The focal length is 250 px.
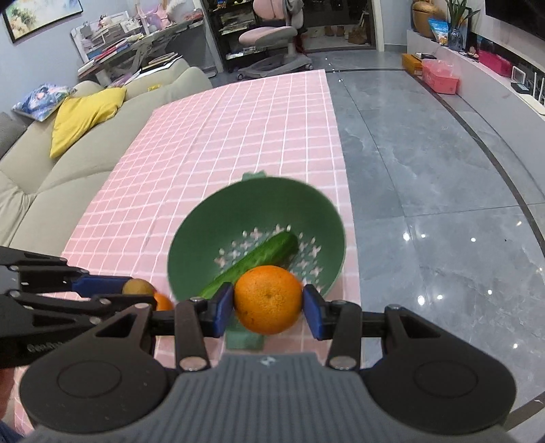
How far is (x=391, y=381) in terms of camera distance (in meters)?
0.046

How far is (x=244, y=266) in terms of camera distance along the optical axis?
279mm

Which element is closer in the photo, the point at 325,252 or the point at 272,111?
the point at 325,252

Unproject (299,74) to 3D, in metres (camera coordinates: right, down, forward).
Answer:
(0.103, -0.532, 0.758)

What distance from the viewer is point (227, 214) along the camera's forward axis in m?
0.343

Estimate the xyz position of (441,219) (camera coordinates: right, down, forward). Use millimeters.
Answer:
(611, -36, 762)

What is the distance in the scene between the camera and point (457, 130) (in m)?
1.036

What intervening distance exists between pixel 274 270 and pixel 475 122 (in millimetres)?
1658

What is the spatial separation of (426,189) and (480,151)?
1.673ft

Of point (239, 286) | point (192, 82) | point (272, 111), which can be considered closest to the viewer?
point (239, 286)

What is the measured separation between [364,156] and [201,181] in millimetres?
816

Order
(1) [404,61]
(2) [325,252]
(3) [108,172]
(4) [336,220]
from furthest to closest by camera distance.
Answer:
(1) [404,61] → (3) [108,172] → (2) [325,252] → (4) [336,220]

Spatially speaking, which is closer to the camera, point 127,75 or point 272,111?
point 272,111

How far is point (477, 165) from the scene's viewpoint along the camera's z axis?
86.1cm

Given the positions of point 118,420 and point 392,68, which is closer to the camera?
point 118,420

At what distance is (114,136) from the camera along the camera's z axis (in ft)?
2.657

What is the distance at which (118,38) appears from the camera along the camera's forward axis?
1384 millimetres

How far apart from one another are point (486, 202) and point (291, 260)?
944mm

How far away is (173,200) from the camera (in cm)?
46.4

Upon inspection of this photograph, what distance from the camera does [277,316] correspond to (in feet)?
0.424

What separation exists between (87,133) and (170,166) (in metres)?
0.838

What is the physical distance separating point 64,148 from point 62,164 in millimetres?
179

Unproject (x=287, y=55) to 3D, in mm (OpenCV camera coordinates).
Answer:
(159, -1519, 1859)
